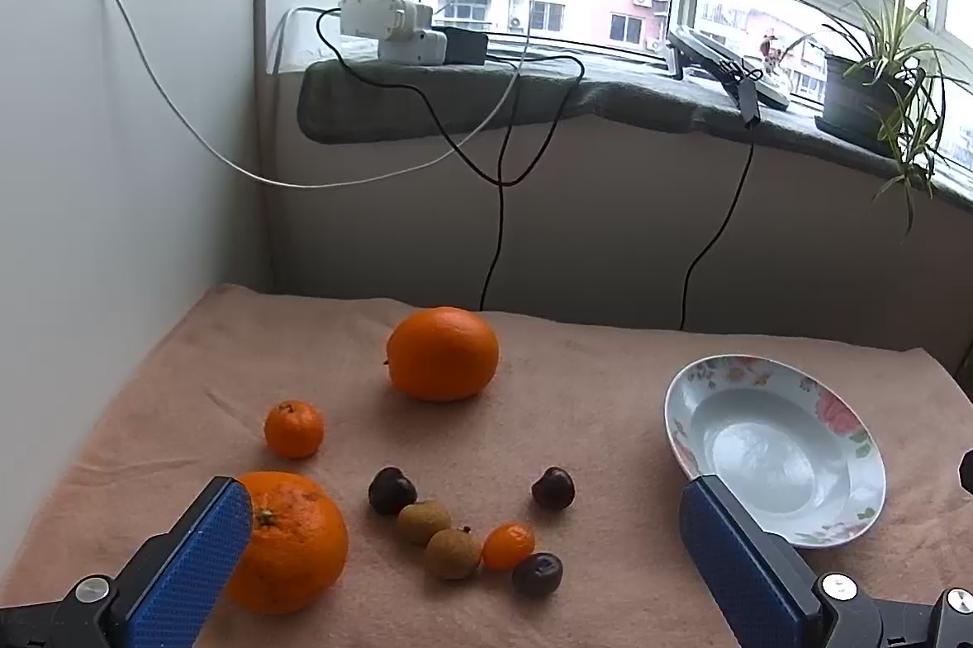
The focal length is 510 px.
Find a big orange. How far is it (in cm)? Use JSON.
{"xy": [441, 353], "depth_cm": 32.3}
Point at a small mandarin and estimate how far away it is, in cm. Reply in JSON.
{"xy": [294, 428], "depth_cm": 28.6}
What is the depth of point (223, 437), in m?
0.301
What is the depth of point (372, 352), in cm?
38.4
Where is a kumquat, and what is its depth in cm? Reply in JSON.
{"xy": [508, 545], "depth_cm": 23.9}
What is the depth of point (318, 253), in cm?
57.4
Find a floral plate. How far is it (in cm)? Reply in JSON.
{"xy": [839, 419], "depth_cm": 30.7}
